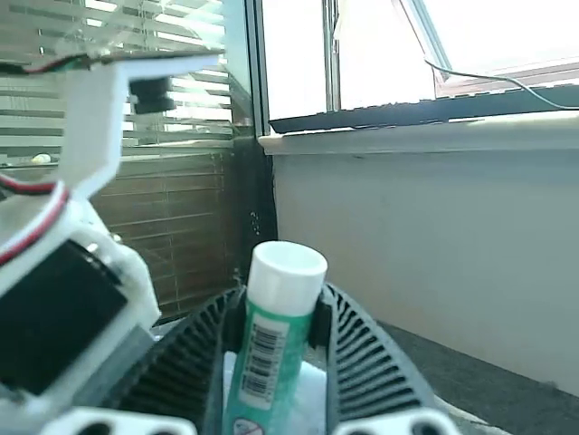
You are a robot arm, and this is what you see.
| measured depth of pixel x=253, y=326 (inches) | 5 |
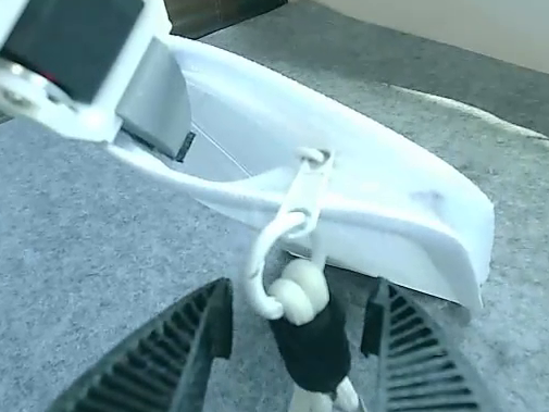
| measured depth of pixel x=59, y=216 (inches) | 15 |
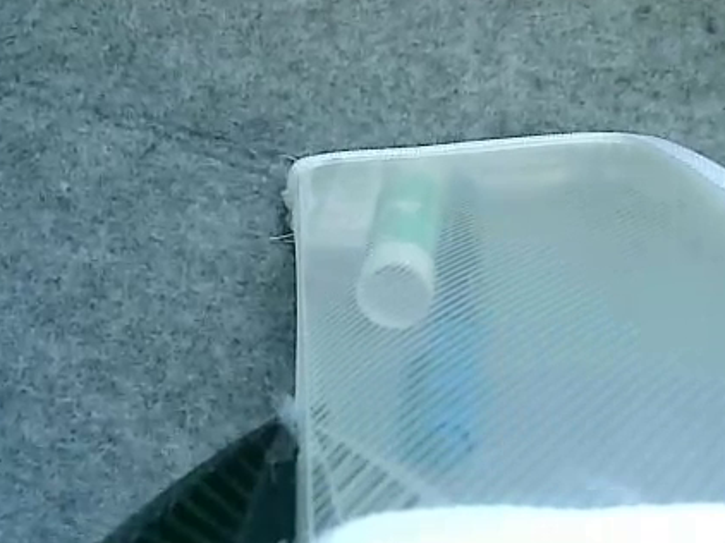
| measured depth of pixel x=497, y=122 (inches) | 11 |
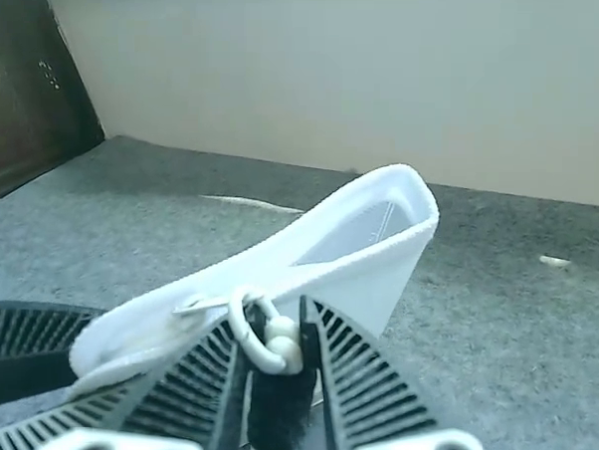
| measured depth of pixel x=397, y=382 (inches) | 3 |
